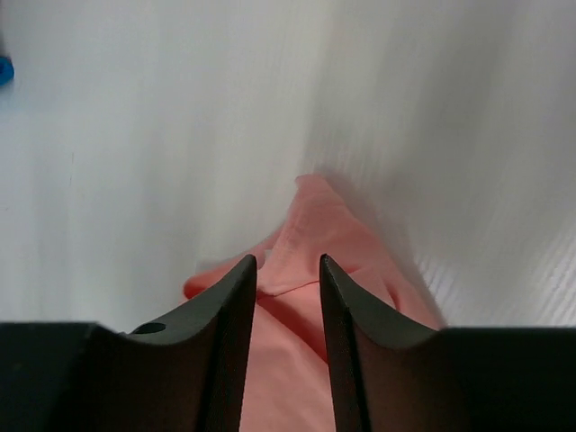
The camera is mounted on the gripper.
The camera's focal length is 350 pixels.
**What distance is pixel (427, 283) from the camera at?**
The depth of pixel (427, 283) is 19.3 cm.

**How much is the distance from pixel (19, 315) to pixel (457, 72)?**
Pixel (19, 315) and pixel (457, 72) are 62.1 cm apart.

**Depth to pixel (115, 139), please.**
Pixel (115, 139) appears at a camera distance of 31.4 cm.

**Which is more close to camera, pixel (232, 323) or pixel (536, 413)?**
In this photo, of pixel (232, 323) and pixel (536, 413), the one closer to the camera is pixel (536, 413).

**Guess how far pixel (19, 315) is from the lens.**
The camera is separated from pixel (19, 315) by 50.7 cm.

**What's the range from the camera to pixel (211, 375)?**
In camera coordinates, pixel (211, 375) has a depth of 6.8 cm.

**I need the actual distance from pixel (427, 283) to pixel (115, 139), not the on-screen one.**
The vector from pixel (427, 283) to pixel (115, 139) has a length of 28.4 cm.

